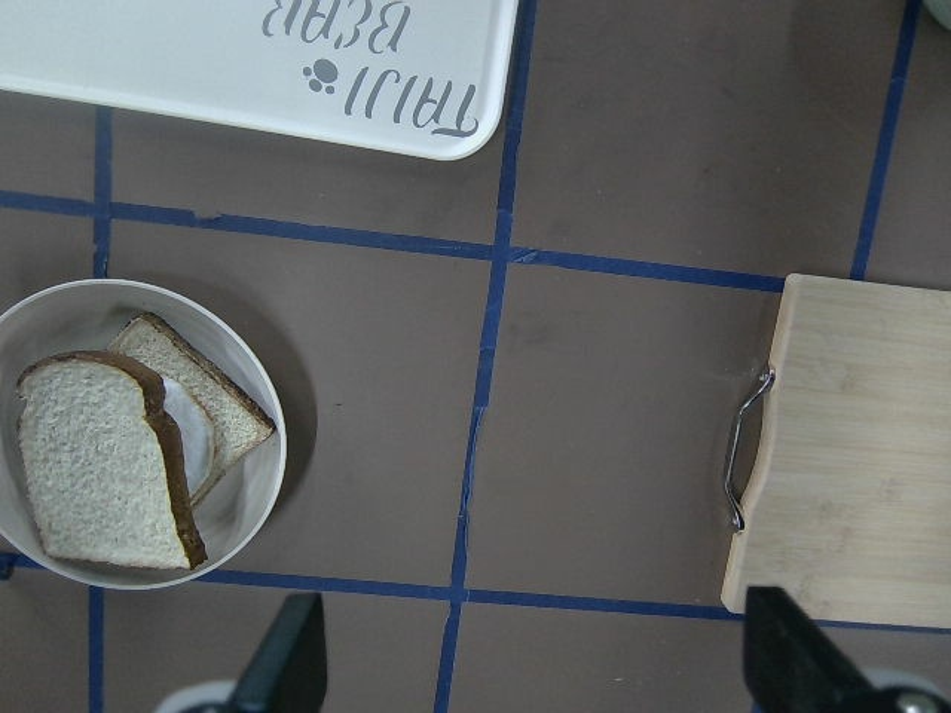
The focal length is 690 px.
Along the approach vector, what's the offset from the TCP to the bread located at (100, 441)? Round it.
24 cm

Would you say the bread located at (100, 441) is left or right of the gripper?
left

